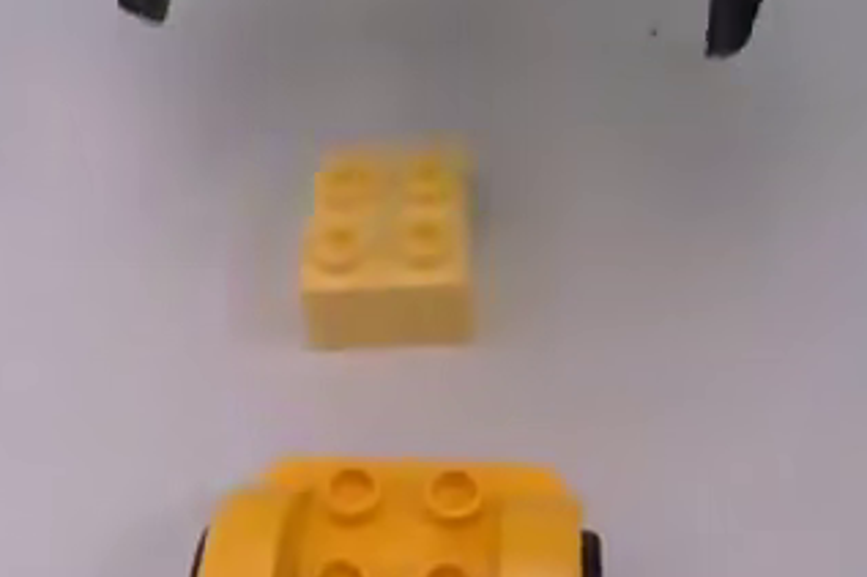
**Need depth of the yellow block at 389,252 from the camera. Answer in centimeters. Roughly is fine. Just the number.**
20

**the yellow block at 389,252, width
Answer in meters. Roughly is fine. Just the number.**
0.03

